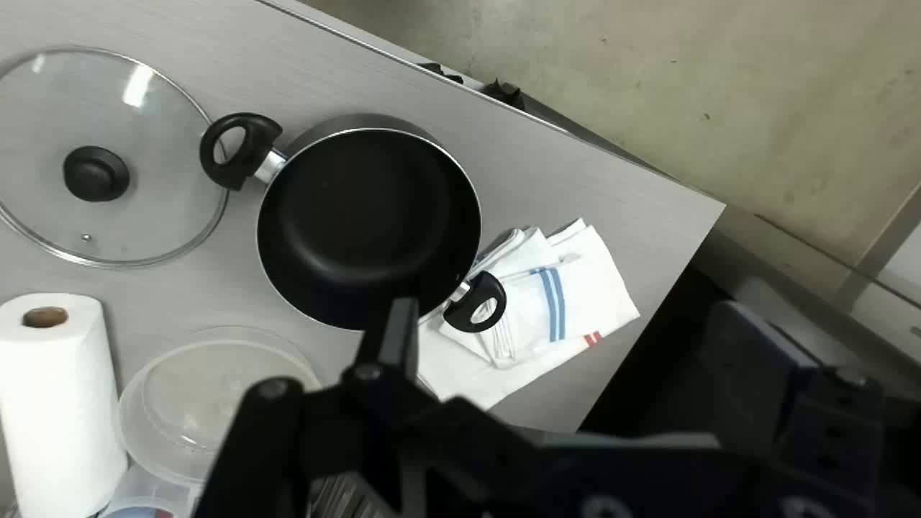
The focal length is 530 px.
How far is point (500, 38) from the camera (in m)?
1.290
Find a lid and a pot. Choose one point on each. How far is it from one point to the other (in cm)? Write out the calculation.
Lid: at (155, 191), depth ≈ 60.0 cm
Pot: at (367, 216), depth ≈ 65.3 cm
Offset in the image plane ≈ 23.3 cm
Depth offset = 65.3 - 60.0 = 5.3 cm
Distance = sqrt(offset in the image plane^2 + depth offset^2) = sqrt(23.3^2 + 5.3^2) = 23.9 cm
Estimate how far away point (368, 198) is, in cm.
64.2
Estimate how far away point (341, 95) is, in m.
0.596
